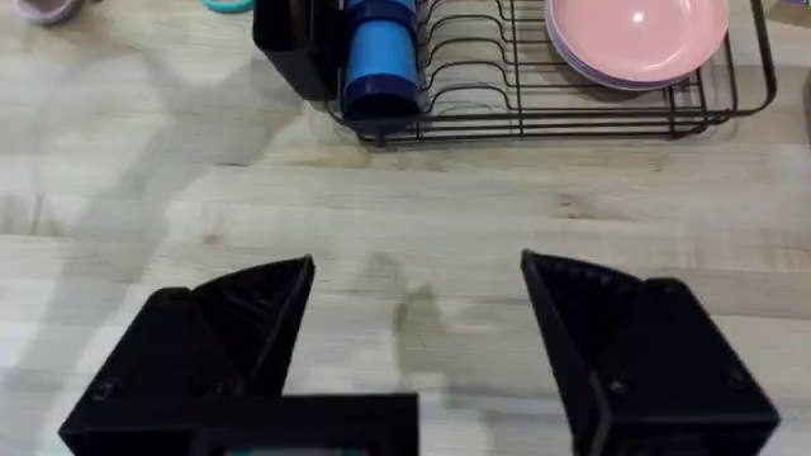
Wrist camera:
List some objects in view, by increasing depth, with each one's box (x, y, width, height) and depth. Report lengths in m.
- blue cup: [343, 20, 76, 100], 0.422 m
- black utensil holder: [253, 0, 90, 101], 0.435 m
- pink bowl: [546, 0, 183, 82], 0.486 m
- black wire dish rack: [324, 0, 453, 146], 0.523 m

